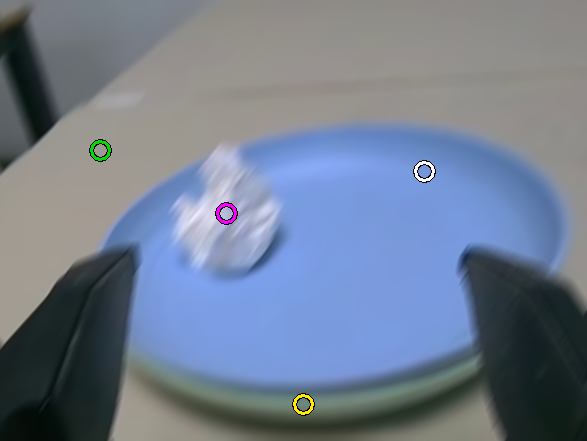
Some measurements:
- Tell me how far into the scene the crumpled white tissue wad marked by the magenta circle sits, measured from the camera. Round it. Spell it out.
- ten inches
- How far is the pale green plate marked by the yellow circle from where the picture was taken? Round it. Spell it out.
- seven inches
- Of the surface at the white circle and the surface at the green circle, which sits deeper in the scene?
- the surface at the green circle
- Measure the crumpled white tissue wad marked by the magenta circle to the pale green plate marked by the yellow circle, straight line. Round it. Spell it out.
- four inches
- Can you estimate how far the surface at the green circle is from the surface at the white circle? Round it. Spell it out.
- ten inches
